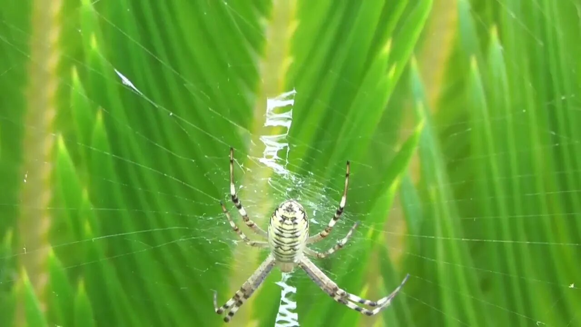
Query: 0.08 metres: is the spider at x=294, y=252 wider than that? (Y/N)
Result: N.
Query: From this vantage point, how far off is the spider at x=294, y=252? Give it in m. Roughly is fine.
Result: About 0.11 metres.
